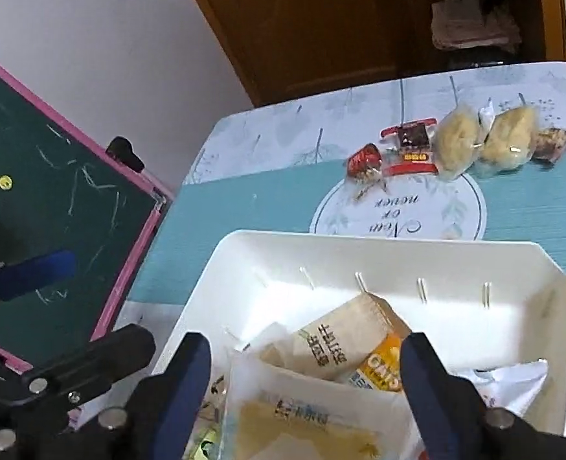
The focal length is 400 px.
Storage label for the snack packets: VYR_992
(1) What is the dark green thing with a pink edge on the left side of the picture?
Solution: A chalkboard
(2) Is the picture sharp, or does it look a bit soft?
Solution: It looks a bit soft, with fine details such as small print slightly blurred.
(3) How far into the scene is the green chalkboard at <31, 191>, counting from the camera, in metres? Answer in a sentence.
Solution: I'd say 0.690 m.
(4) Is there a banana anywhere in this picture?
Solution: No, there isn't.
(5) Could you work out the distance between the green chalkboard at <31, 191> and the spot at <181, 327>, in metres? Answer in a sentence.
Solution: I get 0.578 m.
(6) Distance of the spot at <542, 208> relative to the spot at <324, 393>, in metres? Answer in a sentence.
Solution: They're about 0.289 m apart.
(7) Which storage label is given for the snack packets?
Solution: VYR_992
